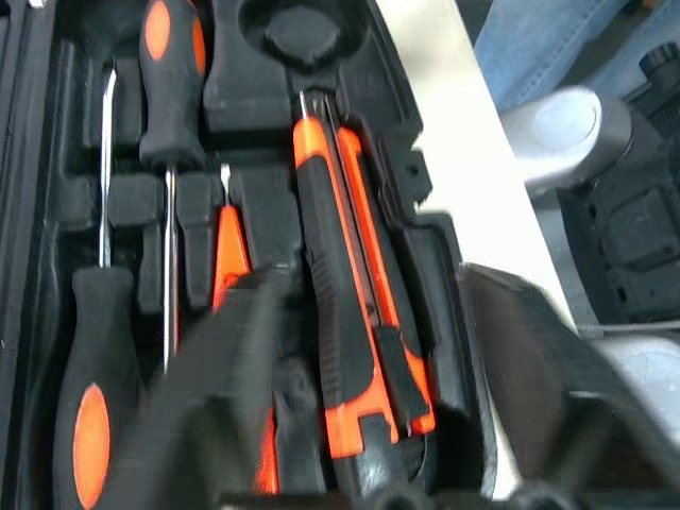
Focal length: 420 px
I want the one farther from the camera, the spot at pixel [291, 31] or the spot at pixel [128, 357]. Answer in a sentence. The spot at pixel [291, 31] is more distant.
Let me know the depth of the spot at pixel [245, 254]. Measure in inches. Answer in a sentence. The camera is 5.7 inches from the spot at pixel [245, 254].
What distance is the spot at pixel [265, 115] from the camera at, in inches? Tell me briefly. Around 6.6 inches.
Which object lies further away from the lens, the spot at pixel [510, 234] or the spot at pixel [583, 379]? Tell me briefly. Probably the spot at pixel [510, 234].
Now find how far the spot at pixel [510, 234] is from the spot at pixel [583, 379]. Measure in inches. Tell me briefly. About 4.9 inches apart.
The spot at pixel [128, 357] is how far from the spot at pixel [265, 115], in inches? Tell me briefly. Approximately 4.1 inches.
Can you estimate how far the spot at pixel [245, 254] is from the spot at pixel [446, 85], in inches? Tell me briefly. Somewhere around 5.3 inches.
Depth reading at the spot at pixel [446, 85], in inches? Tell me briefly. 8.1 inches.
